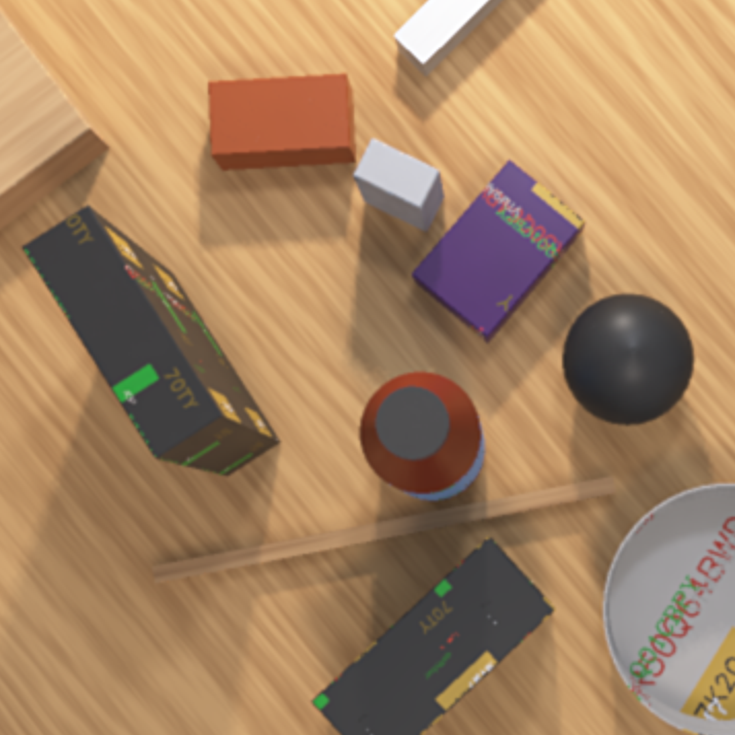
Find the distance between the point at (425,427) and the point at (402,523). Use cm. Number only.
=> 16.3
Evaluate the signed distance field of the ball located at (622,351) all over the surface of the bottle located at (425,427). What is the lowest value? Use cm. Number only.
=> 4.8
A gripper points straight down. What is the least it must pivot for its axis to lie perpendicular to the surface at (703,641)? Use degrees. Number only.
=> 0
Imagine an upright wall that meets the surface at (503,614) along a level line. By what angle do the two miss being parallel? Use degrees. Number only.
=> 90
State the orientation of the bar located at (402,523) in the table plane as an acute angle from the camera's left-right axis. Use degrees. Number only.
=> 10
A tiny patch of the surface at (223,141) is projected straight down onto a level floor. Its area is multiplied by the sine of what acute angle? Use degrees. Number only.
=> 89
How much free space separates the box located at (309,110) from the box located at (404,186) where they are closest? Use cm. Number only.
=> 1.3
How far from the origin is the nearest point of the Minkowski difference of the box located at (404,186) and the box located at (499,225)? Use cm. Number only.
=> 1.2
